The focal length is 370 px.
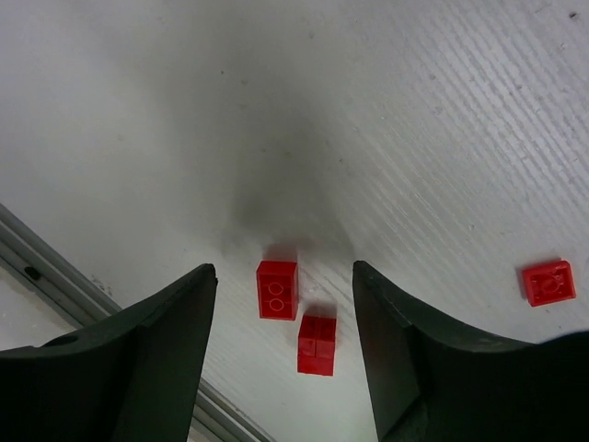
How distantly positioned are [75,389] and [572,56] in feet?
0.515

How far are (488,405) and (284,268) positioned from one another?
110 millimetres

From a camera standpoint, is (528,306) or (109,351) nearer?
(109,351)

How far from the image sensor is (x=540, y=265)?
0.142 metres

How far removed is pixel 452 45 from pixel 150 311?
0.404 ft

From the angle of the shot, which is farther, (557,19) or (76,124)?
(76,124)

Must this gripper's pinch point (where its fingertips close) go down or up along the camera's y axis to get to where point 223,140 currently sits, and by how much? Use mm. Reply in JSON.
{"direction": "up", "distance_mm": 52}

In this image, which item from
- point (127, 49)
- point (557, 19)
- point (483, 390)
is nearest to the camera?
point (483, 390)

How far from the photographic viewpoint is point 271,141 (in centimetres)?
13.9

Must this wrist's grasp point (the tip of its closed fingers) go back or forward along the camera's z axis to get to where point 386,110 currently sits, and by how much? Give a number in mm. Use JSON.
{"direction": "back", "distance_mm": 20}

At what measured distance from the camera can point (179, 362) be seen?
10.1 centimetres

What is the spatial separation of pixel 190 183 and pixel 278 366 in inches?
3.91

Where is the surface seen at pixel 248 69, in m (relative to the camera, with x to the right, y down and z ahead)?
(-0.017, -0.056, 0.131)

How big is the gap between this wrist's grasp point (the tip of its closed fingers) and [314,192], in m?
0.034

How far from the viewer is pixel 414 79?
124 millimetres

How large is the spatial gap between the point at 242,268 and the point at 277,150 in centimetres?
5.6

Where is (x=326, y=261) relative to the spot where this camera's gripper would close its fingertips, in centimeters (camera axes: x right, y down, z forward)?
(1.8, -0.3, 0.6)

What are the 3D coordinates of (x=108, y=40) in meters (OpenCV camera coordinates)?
(-0.070, -0.068, 0.134)

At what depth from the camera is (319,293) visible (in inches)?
6.37

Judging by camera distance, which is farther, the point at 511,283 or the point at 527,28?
the point at 511,283

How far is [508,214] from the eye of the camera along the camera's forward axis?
136 mm

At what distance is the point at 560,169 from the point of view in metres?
0.128

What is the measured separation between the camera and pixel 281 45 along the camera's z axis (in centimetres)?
12.6

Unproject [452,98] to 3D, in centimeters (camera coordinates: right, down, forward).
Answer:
(5.4, -4.3, 12.4)

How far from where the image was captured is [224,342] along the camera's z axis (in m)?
0.181

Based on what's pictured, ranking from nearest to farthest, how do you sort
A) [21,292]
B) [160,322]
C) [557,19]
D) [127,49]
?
[160,322] < [557,19] < [127,49] < [21,292]

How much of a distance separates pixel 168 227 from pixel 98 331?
83mm
